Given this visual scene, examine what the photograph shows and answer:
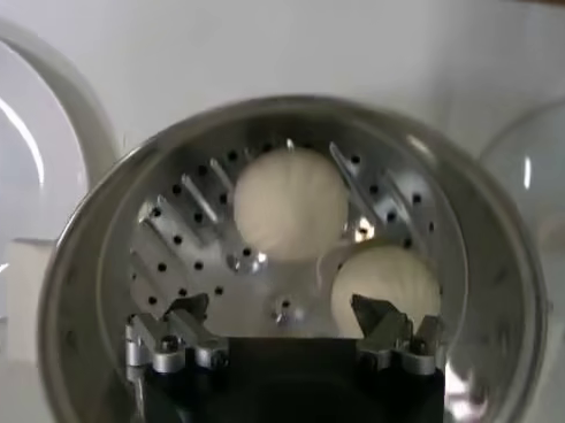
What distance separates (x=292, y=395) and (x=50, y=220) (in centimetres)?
36.7

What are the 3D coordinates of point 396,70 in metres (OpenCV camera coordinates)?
(0.118, -0.147, 0.398)

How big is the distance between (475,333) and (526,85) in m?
0.285

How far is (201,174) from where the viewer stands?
26.1 centimetres

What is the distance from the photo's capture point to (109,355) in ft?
0.917

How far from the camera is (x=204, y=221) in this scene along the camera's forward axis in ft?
0.884

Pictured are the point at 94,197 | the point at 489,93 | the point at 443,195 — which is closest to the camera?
the point at 94,197

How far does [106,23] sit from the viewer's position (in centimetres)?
36.1

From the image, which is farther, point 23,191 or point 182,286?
point 23,191

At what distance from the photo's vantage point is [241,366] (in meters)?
0.145

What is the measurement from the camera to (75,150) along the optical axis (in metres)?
0.363

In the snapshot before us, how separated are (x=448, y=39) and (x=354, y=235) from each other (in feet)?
0.837

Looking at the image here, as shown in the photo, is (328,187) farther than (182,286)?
No

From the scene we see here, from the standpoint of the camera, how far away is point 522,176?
17.16 inches

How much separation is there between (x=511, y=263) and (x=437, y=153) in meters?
0.092

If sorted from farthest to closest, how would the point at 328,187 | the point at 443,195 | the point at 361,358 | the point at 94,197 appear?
the point at 443,195
the point at 328,187
the point at 94,197
the point at 361,358

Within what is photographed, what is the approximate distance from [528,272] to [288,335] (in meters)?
0.165

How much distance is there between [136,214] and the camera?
10.39 inches

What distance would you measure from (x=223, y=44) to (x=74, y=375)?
0.318 m

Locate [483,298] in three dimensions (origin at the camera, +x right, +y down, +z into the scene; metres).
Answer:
(0.144, 0.062, 0.276)

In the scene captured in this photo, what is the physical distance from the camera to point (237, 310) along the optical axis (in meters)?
0.286

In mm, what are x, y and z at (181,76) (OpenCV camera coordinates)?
(-104, -138, 379)

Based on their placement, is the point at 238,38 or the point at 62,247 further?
the point at 238,38
